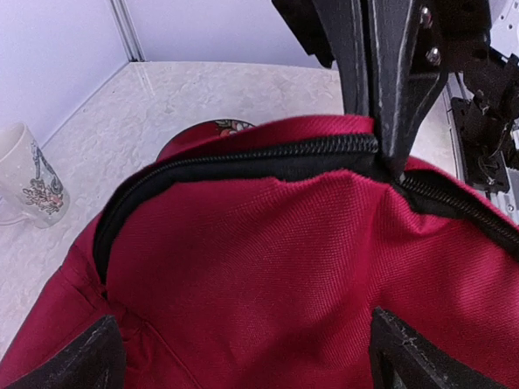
The side of the gripper that the flowered mug at (12, 165) is on is the left.
The remaining forward travel before the fingers are even with the flowered mug at (12, 165) is 21.9 centimeters.
